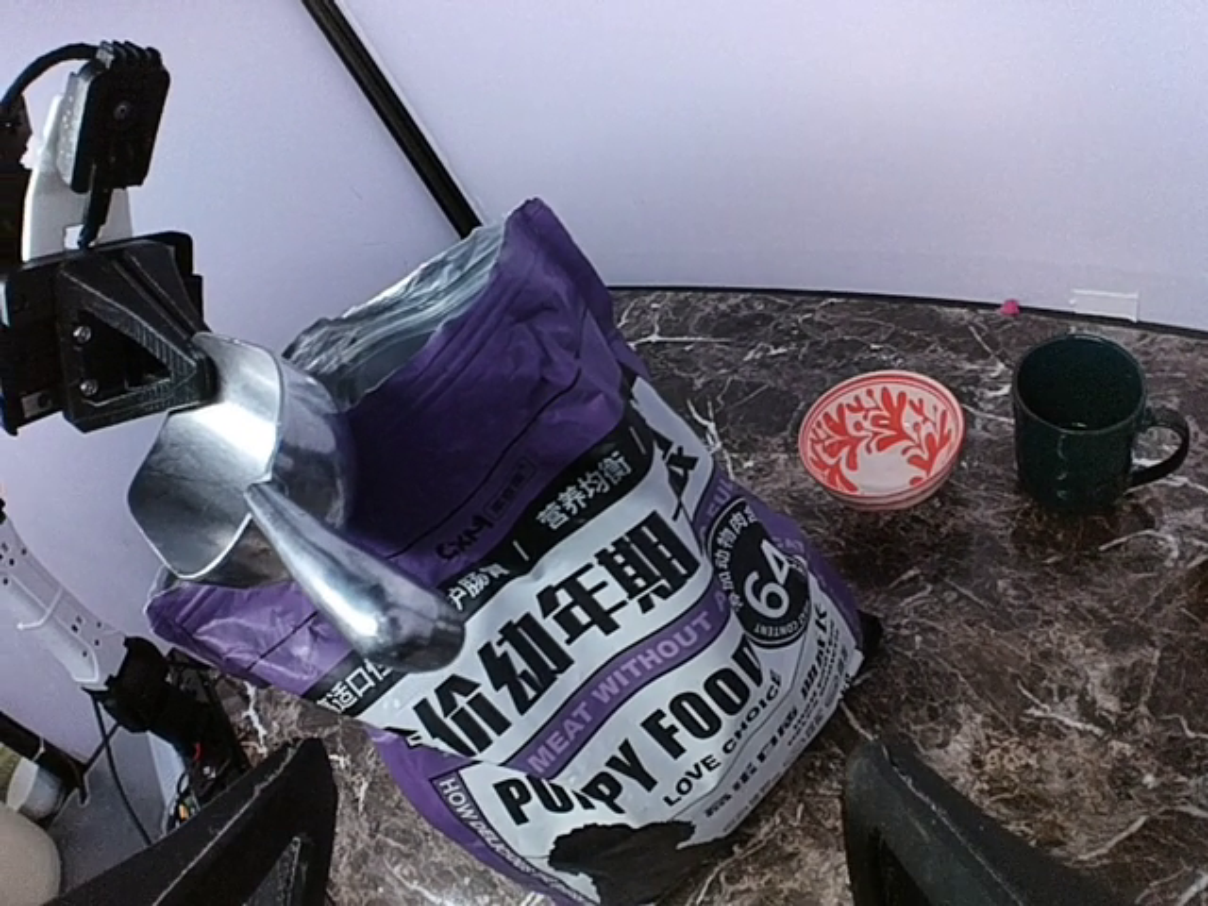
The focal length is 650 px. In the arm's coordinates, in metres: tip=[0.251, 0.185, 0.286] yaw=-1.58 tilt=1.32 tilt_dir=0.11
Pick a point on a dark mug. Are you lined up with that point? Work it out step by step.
Dark mug: at (1084, 410)
Where the gripper would land if it went straight down: (588, 783)
Offset right in the picture ~ 0.254 m
Offset up in the picture ~ 0.242 m
Picture right, in the arm's axes = (cos(yaw), sin(yaw)) = (cos(-1.58), sin(-1.58)) = (-0.009, -1.000)
Picture up, in the arm's axes = (-sin(yaw), cos(yaw)) = (1.000, -0.009)
Move = offset right * picture right + offset up * picture up = 0.254 * (-0.009, -1.000) + 0.242 * (1.000, -0.009) = (0.240, -0.256) m
Target = tip + move = (0.251, 0.185) + (0.240, -0.256) = (0.491, -0.071) m
Length of the move = sqrt(0.240**2 + (-0.256)**2) = 0.351 m
Lined up (within 0.02 m)? 0.351 >= 0.02, so no
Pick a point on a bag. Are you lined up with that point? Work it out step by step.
Bag: at (661, 650)
Where the gripper would land if it went straight down: (588, 783)
Offset right in the picture ~ -0.015 m (measured in the arm's xy plane; from this camera angle, the point appears right of the landing spot)
Offset up in the picture ~ 0.077 m
Picture right, in the arm's axes = (cos(yaw), sin(yaw)) = (cos(-1.58), sin(-1.58)) = (-0.009, -1.000)
Picture up, in the arm's axes = (-sin(yaw), cos(yaw)) = (1.000, -0.009)
Move = offset right * picture right + offset up * picture up = -0.015 * (-0.009, -1.000) + 0.077 * (1.000, -0.009) = (0.077, 0.014) m
Target = tip + move = (0.251, 0.185) + (0.077, 0.014) = (0.328, 0.199) m
Length of the move = sqrt(0.077**2 + 0.014**2) = 0.078 m
Lined up (within 0.02 m)? 0.078 >= 0.02, so no
